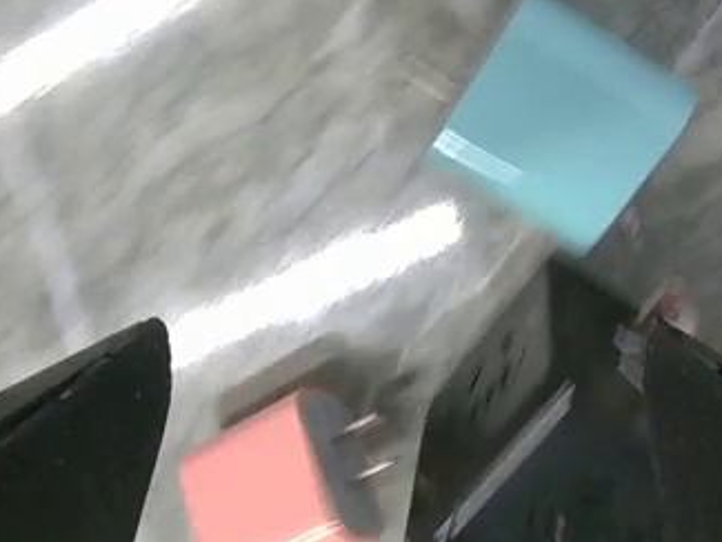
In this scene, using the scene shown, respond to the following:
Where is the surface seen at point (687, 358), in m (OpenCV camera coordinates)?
(0.047, 0.013, 0.122)

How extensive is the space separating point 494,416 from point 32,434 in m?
0.108

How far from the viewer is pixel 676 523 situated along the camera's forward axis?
0.417ft

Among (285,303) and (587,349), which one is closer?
(587,349)

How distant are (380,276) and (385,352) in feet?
0.076

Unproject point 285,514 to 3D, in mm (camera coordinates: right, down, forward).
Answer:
(-20, 65, 239)

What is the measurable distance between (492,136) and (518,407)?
5.6cm

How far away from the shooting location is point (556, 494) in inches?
6.99

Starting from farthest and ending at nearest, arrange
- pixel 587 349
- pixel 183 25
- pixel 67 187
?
pixel 67 187 > pixel 183 25 > pixel 587 349

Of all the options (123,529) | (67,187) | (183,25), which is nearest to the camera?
(123,529)

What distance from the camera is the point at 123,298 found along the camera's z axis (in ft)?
0.807

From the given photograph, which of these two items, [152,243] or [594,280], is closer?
[594,280]

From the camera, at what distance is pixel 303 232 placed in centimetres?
22.7

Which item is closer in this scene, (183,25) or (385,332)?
(183,25)

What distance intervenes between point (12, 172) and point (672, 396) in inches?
7.04

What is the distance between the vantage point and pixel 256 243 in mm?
231

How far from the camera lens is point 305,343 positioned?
9.56 inches

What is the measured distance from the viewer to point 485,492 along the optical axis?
0.181m

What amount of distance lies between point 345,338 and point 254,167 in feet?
0.174

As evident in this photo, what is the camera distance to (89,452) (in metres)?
0.121

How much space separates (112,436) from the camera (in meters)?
0.129

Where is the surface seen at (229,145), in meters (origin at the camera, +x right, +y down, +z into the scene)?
(-0.032, -0.031, 0.220)
